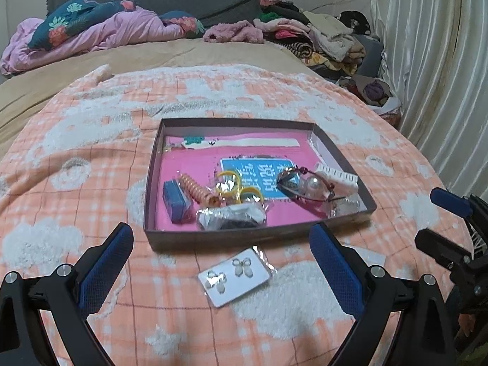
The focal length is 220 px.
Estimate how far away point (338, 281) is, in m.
0.070
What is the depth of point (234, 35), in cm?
132.6
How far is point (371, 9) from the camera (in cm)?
121.8
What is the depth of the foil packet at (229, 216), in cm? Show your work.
True span ≈ 7.6 cm
Edge pixels: (196, 219), (265, 213)
Span in the image = √((265 − 196)² + (219 − 213)²) = 69 px
Depth = focal length × true span ÷ span in the image = 220 × 7.6 ÷ 69 = 24.2 cm
